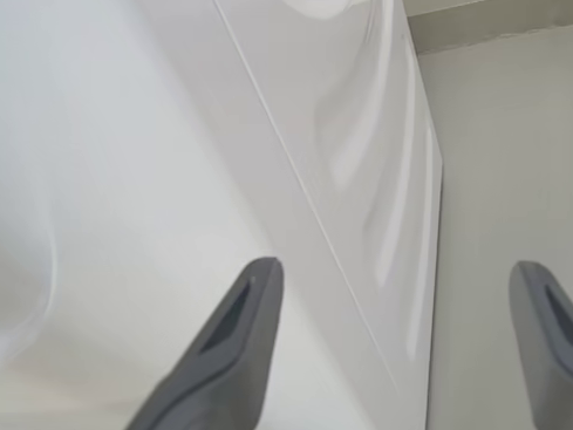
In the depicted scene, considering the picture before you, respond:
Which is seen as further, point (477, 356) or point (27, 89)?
point (477, 356)

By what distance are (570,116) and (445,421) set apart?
42.4 centimetres

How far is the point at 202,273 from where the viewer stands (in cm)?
27.2

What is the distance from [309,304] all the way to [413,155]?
29.2 cm

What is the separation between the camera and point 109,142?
22.7 cm

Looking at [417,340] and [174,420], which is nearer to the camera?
[174,420]

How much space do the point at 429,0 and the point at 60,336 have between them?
0.76 m

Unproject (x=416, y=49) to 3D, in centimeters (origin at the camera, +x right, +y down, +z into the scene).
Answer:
(21.0, -26.7, 89.8)

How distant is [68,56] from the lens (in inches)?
8.03

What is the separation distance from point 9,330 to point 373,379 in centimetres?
22.0

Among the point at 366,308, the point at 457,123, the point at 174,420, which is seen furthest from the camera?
the point at 457,123

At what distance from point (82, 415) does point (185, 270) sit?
0.19m

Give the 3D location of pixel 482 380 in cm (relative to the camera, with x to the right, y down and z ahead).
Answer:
(16.9, 14.4, 48.4)

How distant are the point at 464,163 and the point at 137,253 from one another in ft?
1.70

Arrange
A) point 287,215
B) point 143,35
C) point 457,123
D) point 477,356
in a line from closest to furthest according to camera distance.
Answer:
1. point 143,35
2. point 287,215
3. point 477,356
4. point 457,123

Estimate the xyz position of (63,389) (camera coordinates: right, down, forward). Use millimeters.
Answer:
(-136, 108, 386)

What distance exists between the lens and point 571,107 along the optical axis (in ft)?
2.25

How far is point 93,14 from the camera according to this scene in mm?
189

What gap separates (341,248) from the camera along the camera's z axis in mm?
333

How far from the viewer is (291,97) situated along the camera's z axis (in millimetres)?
286

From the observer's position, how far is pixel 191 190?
23.5 cm

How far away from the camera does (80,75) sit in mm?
209

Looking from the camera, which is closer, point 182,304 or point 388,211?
point 182,304
